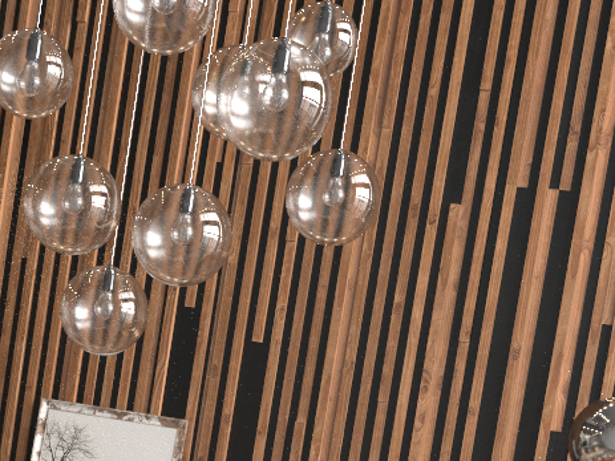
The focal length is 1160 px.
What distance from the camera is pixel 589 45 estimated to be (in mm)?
5155

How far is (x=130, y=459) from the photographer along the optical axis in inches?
203

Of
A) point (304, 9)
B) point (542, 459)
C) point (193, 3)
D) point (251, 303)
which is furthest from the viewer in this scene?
point (251, 303)

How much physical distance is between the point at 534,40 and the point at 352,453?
185 cm

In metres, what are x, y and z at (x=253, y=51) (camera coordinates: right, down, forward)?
(-0.11, -0.34, 2.41)

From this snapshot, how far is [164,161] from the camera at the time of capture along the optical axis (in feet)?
17.9

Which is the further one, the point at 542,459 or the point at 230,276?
the point at 230,276

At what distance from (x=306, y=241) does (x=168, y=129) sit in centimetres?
84

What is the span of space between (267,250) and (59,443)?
1298 millimetres

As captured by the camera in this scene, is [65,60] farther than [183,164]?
No

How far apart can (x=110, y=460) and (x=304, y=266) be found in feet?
4.04

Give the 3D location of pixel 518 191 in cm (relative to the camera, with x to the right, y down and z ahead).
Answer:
(87, -14, 511)

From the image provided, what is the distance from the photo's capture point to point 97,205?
2800mm

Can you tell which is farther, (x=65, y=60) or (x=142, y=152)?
(x=142, y=152)

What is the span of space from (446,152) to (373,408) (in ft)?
3.65

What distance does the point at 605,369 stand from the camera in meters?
4.89

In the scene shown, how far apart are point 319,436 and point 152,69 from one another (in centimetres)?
184

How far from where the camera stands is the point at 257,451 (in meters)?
5.09

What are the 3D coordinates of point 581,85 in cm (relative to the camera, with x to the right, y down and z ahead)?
(110, -56, 513)

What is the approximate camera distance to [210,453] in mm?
5148

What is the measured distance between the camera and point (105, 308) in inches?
119

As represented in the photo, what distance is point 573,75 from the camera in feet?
16.9

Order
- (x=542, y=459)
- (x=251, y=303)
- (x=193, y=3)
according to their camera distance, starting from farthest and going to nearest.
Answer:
1. (x=251, y=303)
2. (x=542, y=459)
3. (x=193, y=3)
